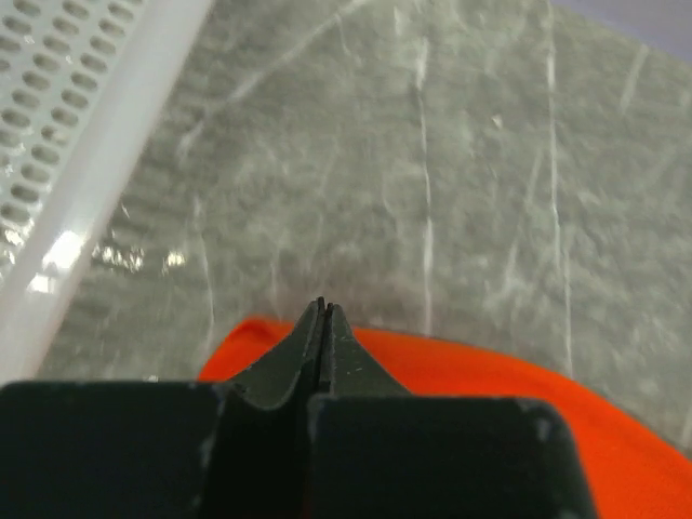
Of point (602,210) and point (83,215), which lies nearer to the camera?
Point (83,215)
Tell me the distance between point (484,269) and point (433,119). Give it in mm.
98 millimeters
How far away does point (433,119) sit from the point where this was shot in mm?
255 millimeters
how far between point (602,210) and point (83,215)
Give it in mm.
321 millimeters
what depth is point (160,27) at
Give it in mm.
205 millimeters
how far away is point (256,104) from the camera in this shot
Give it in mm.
221 millimeters
